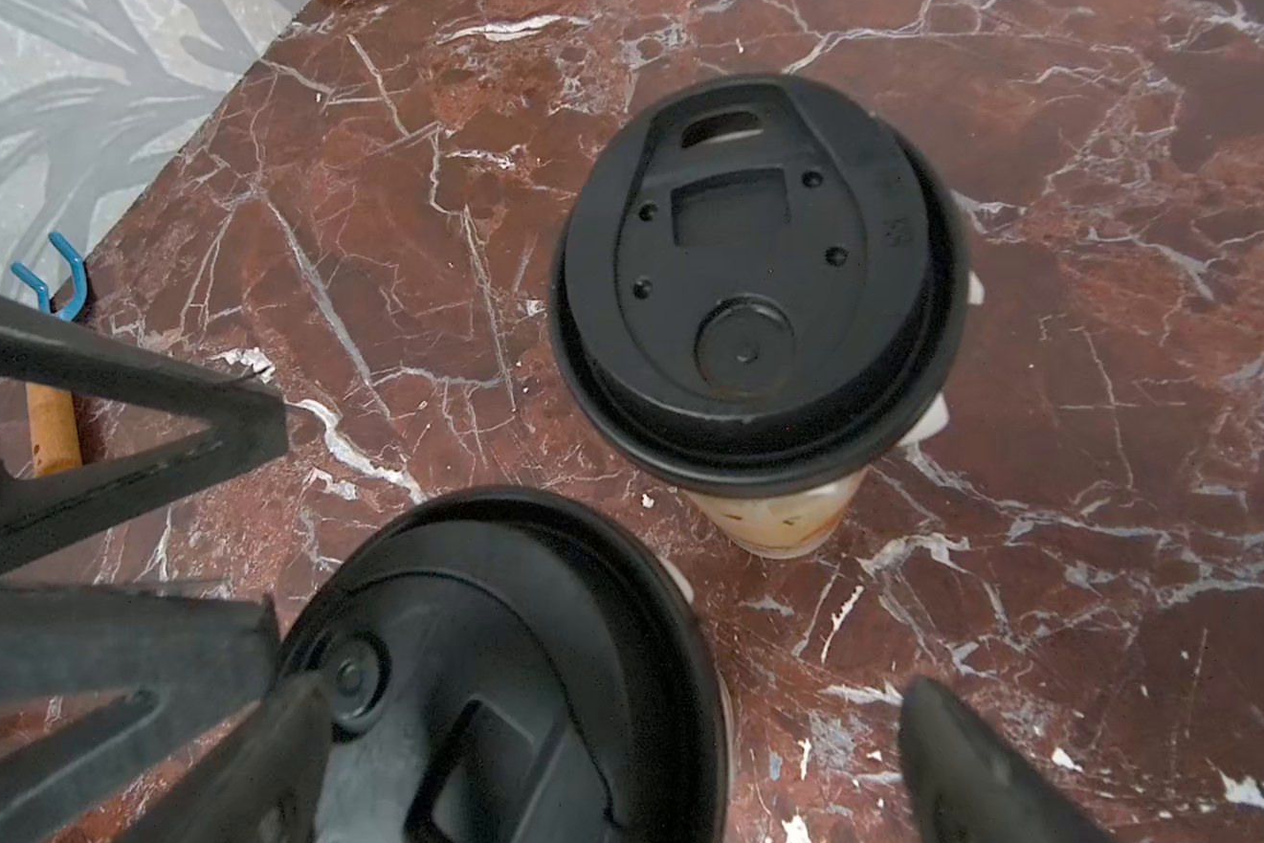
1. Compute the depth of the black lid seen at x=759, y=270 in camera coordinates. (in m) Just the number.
0.127
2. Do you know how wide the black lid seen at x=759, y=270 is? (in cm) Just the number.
8.1
